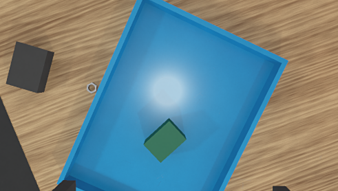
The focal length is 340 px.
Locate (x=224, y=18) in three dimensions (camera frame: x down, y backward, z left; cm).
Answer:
(-7.6, -34.2, -5.6)

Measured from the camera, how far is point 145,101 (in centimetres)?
34.3

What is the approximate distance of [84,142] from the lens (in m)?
0.344

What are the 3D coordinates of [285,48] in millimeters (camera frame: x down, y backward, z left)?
(-47, -344, -118)

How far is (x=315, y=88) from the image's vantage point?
1.136 feet

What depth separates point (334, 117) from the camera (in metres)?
0.348

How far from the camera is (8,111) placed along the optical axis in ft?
1.133

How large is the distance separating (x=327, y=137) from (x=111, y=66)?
234 mm

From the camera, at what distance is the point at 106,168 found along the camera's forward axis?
0.346m

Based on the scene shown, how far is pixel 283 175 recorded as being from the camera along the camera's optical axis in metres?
0.350

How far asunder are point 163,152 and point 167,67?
0.282 ft

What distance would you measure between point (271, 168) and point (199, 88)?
0.115 meters

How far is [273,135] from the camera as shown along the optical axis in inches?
13.71

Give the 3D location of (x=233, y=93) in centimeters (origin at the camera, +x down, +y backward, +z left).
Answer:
(-0.2, -34.3, -6.6)

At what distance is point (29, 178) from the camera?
1.251 metres
